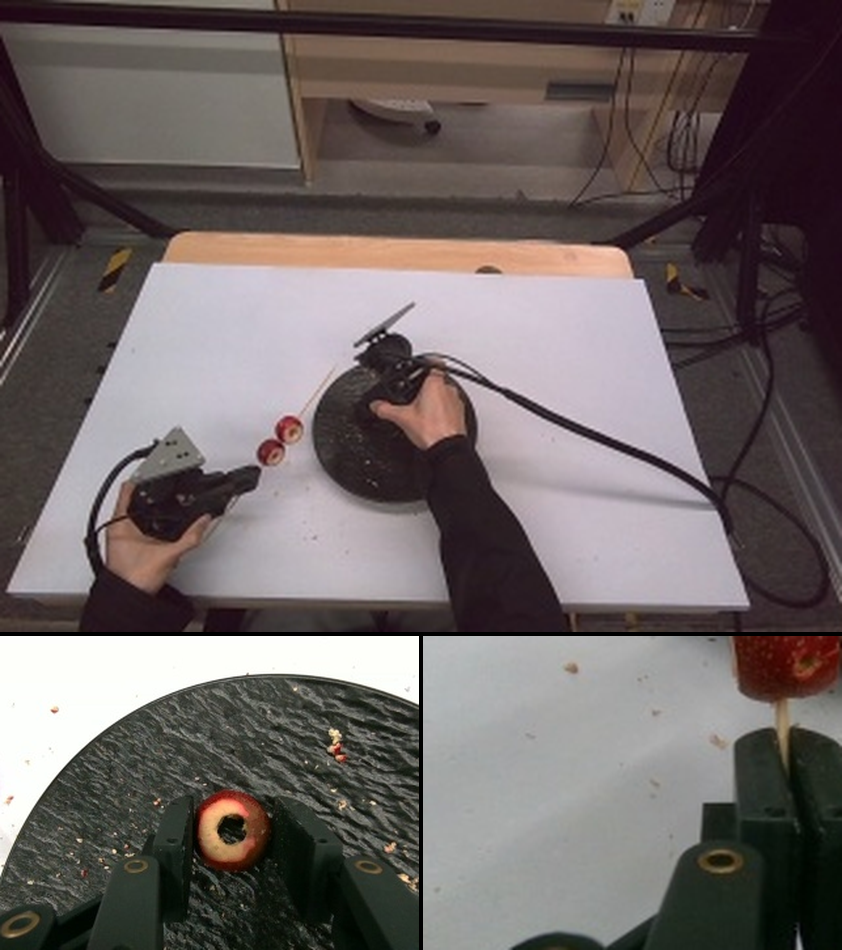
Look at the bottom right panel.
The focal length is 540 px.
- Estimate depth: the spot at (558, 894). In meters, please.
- Approximately 0.140 meters.
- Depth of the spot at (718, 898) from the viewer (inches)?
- Approximately 2.6 inches.
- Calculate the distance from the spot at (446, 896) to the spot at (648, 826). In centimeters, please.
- Approximately 5.1 centimeters.
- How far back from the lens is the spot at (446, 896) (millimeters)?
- Approximately 140 millimeters.
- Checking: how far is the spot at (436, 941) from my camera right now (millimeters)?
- Approximately 134 millimeters.
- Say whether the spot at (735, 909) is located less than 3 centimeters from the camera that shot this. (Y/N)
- N.
